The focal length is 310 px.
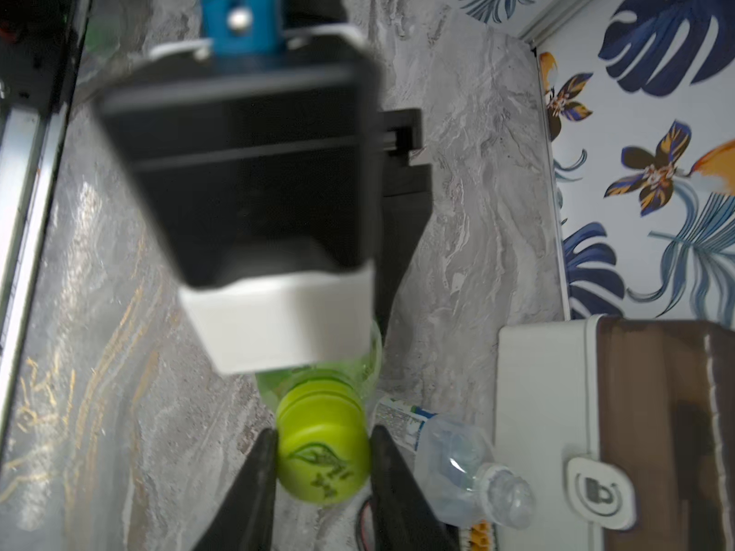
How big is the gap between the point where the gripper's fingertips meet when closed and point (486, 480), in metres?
0.16

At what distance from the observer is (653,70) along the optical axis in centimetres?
54.7

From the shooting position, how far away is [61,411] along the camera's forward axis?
0.23m

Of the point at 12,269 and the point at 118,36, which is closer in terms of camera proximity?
the point at 12,269

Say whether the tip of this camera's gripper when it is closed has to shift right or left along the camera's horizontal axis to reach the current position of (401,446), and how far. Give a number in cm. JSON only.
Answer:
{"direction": "right", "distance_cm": 3.8}

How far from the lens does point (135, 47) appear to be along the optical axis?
303mm

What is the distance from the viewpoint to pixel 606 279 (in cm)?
56.9

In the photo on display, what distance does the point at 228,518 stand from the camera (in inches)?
2.36

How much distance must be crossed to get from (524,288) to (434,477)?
39.1cm

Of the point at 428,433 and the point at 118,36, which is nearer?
the point at 428,433

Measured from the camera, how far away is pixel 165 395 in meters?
0.27

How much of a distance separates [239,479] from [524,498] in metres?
0.20

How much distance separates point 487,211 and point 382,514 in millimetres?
513

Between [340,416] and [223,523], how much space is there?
0.04 meters

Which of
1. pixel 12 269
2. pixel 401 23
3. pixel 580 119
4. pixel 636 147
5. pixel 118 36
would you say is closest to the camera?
pixel 12 269

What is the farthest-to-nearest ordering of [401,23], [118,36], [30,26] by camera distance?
[401,23] > [118,36] > [30,26]

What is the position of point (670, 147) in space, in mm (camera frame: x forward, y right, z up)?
(522, 443, 177)

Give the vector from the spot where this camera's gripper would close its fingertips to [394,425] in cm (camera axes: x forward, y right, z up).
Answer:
(17.4, 3.3, -7.0)

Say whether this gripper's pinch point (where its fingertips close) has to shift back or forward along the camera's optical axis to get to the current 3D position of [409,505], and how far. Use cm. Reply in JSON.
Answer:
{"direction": "back", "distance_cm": 2.7}

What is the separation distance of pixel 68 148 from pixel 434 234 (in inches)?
17.39

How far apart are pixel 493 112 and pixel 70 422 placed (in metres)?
0.71

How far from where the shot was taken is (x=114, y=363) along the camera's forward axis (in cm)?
25.7

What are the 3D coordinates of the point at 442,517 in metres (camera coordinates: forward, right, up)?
(0.231, 0.051, -0.160)

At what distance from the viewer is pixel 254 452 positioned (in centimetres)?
7.8

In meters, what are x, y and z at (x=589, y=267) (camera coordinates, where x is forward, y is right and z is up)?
(0.590, 0.375, 0.014)

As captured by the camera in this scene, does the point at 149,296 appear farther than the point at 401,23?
No

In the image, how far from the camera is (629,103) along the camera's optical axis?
0.57 meters
